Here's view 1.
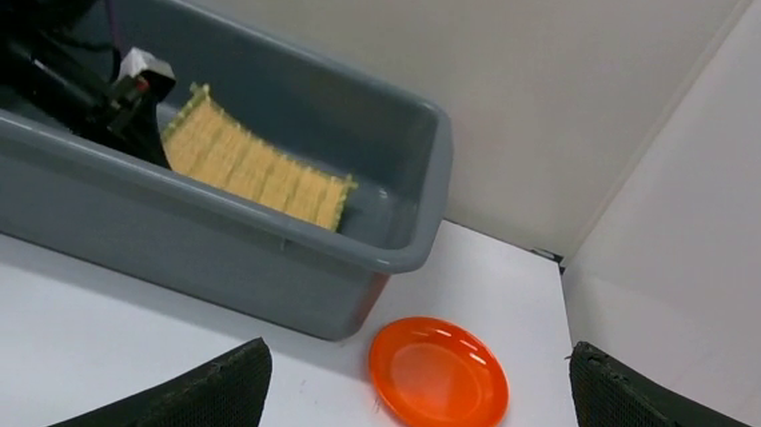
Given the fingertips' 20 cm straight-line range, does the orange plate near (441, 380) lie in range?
no
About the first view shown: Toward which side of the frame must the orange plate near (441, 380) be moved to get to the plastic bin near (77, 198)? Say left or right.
left
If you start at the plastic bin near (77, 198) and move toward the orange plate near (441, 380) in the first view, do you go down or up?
down
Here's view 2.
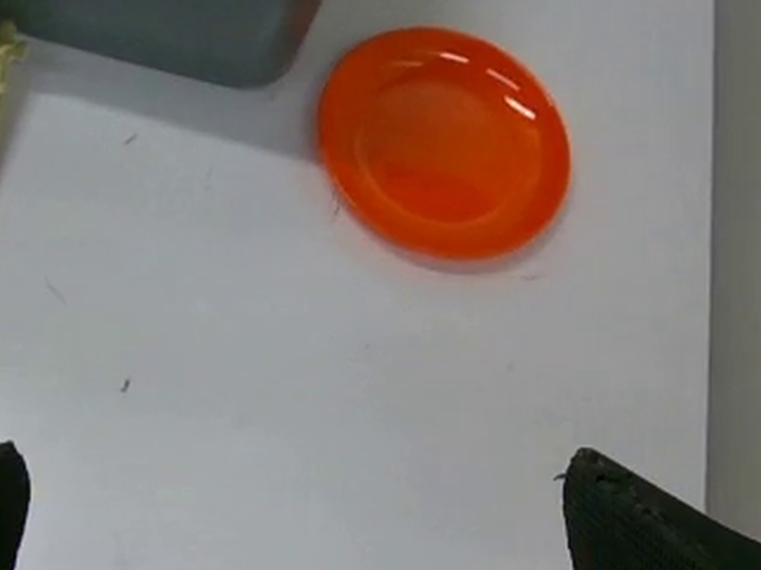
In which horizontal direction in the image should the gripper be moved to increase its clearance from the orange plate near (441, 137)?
left
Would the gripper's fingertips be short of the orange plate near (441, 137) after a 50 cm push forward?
no
